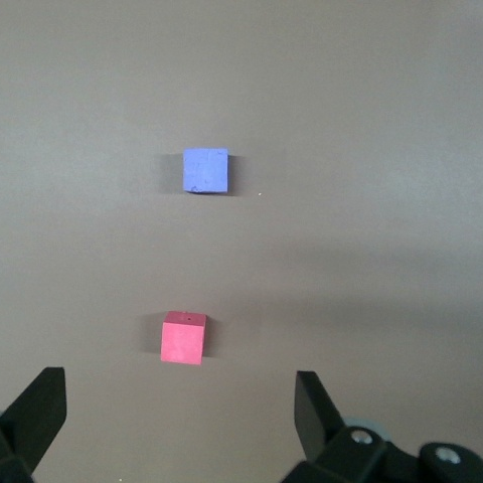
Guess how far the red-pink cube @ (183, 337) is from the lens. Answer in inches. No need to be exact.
22 in

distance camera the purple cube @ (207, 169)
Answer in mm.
541 mm

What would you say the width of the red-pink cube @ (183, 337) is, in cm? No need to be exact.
6 cm

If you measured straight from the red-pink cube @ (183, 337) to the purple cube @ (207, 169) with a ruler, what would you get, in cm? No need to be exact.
24 cm

